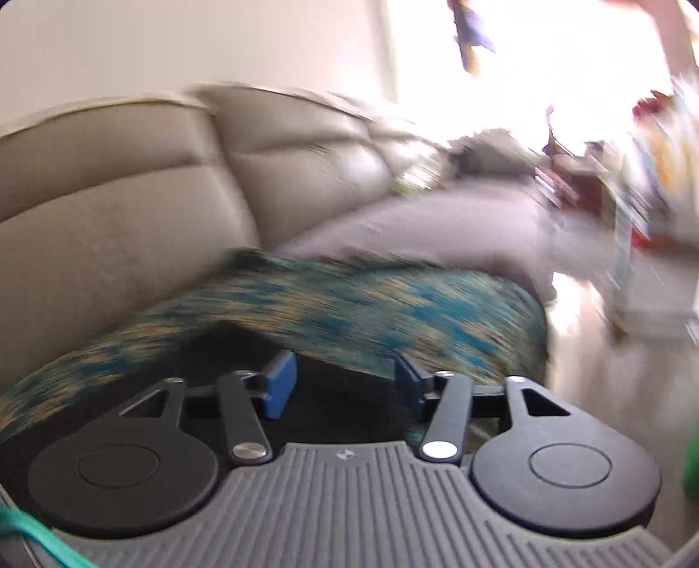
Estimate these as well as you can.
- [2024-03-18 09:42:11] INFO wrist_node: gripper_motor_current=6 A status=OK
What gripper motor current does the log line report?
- The log line reports a gripper motor current of 6 A.
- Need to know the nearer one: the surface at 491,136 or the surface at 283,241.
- the surface at 283,241
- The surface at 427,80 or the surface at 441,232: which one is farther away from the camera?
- the surface at 427,80
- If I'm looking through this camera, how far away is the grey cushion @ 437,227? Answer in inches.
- 24.7 inches
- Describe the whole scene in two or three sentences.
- A dark gripper with two rounded, jointed fingers fills the bottom of the view, facing a padded greyish sofa. A blue-green and tan patterned cloth covers part of the seat, with a plain black area in front of it. The background on the right is blurry and bright, with a shiny floor and strong light coming in.
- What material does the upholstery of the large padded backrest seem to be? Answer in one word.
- Leather
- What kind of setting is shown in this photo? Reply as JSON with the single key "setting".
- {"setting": "indoor room"}
